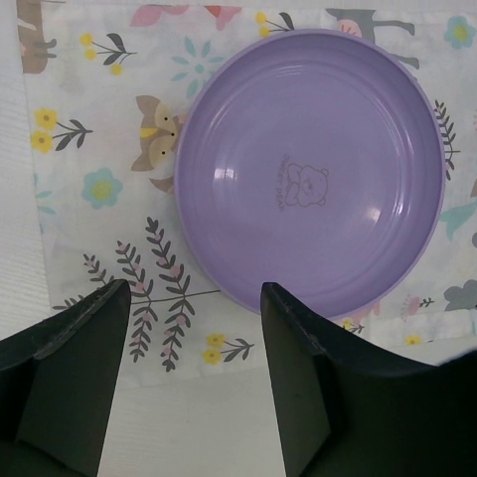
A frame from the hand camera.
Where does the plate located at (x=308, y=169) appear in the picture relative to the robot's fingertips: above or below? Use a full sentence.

In the picture, the plate located at (x=308, y=169) is above the robot's fingertips.

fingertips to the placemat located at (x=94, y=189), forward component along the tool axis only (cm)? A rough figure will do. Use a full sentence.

Projected onto the approach axis, the distance from the fingertips to the placemat located at (x=94, y=189) comes to 11 centimetres.

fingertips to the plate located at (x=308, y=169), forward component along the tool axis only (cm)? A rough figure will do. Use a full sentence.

Projected onto the approach axis, the distance from the fingertips to the plate located at (x=308, y=169) comes to 14 centimetres.

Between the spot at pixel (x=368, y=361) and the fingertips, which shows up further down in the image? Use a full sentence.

In the image, the spot at pixel (x=368, y=361) appears further down.

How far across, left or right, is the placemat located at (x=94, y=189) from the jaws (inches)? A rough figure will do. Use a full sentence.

In the left-right direction, the placemat located at (x=94, y=189) is displaced from the claw by 3 inches left.

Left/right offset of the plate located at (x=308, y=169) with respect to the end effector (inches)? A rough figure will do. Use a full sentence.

Lining my fingers up with the plate located at (x=308, y=169) takes a sideways move of 3 inches right.

